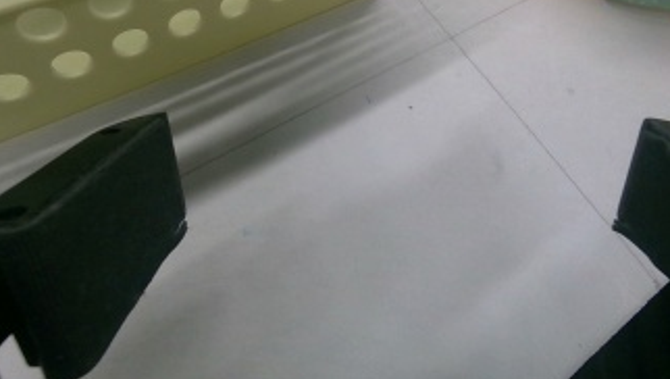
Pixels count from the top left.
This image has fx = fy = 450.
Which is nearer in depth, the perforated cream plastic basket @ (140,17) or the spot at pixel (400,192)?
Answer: The perforated cream plastic basket @ (140,17)
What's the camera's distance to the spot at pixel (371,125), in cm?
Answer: 15 centimetres
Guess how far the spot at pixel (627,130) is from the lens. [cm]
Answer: 16 centimetres
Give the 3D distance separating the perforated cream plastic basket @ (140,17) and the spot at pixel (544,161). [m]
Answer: 0.13 metres
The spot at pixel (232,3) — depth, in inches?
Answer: 5 inches
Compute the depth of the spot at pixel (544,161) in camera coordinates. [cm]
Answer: 15 centimetres
